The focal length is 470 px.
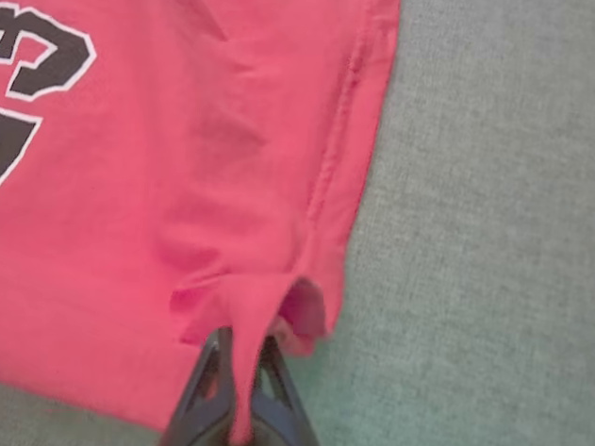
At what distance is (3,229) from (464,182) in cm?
16.9

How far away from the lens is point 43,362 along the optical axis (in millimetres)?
132

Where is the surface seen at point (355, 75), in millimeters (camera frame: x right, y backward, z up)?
(22, -197, 56)

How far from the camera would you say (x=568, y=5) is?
0.749ft

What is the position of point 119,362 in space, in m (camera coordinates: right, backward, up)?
(-0.055, -0.133, -0.042)

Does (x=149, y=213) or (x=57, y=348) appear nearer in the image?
(x=57, y=348)

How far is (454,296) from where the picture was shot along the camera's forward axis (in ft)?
0.520

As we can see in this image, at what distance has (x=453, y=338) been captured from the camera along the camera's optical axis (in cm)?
15.2

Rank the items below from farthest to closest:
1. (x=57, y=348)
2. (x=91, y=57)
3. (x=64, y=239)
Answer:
(x=91, y=57) > (x=64, y=239) > (x=57, y=348)

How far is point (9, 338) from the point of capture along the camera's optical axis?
0.446 feet

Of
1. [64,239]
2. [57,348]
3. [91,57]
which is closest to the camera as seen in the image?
[57,348]

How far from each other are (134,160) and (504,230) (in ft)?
0.443

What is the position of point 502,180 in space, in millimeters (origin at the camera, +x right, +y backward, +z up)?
(72, -180, 14)

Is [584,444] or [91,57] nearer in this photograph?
[584,444]

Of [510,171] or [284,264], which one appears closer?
[284,264]

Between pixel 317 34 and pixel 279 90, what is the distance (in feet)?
0.106

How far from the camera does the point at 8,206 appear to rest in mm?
166

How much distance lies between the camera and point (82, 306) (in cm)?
14.7

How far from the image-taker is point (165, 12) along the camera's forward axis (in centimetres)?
19.6

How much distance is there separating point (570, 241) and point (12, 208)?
19.9 cm

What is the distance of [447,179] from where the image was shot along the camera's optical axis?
178 mm

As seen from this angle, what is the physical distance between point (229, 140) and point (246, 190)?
23mm

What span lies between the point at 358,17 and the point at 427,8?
0.033 m
